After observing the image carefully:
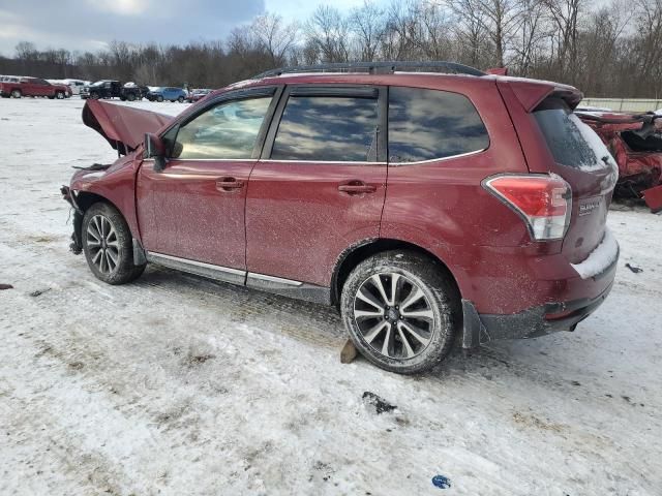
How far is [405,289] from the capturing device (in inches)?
117

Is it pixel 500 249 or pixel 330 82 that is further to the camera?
pixel 330 82

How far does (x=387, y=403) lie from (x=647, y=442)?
4.32 feet

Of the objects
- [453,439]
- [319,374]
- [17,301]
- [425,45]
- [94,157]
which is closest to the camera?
[453,439]

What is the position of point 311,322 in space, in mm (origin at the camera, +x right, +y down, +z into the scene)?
(-147, 574, 3764)

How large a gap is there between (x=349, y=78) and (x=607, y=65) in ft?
158

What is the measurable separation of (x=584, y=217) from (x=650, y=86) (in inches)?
1911

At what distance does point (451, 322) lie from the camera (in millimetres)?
2842

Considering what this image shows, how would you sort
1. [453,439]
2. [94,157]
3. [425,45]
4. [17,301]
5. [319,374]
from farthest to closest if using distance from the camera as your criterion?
1. [425,45]
2. [94,157]
3. [17,301]
4. [319,374]
5. [453,439]

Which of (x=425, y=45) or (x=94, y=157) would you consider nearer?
(x=94, y=157)

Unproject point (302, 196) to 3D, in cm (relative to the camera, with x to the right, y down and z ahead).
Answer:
(-18, -33, 317)

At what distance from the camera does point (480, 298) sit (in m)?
2.71

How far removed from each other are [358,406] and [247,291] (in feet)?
6.20

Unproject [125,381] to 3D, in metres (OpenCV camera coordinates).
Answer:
(-1.21, 0.79, 2.90)

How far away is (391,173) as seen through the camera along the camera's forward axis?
288 centimetres

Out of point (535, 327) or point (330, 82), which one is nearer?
point (535, 327)

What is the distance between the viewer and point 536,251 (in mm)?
2555

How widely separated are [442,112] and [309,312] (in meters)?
1.90

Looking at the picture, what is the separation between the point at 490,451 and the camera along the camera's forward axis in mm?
2414

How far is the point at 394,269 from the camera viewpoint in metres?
2.93

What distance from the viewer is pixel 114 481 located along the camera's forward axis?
7.11 feet

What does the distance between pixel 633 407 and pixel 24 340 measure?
3.85m

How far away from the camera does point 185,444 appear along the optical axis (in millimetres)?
2395
